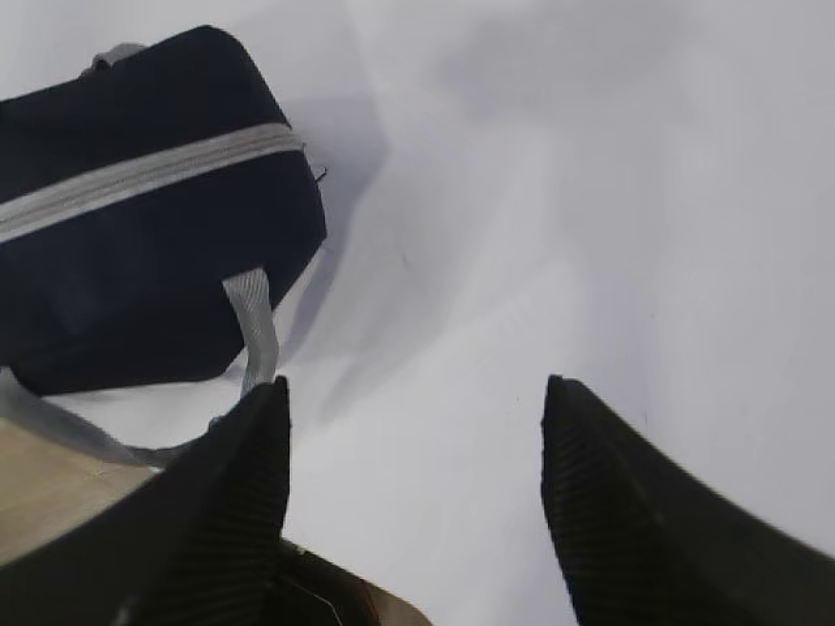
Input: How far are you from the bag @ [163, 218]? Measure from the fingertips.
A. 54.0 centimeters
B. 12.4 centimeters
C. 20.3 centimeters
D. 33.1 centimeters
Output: C
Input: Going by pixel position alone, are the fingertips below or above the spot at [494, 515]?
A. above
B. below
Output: A
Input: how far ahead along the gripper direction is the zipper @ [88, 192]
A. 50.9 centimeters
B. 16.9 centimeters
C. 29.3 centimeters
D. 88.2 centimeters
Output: B
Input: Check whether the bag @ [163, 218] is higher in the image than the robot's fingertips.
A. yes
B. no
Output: A
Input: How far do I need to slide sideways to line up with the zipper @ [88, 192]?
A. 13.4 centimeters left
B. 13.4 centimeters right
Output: A
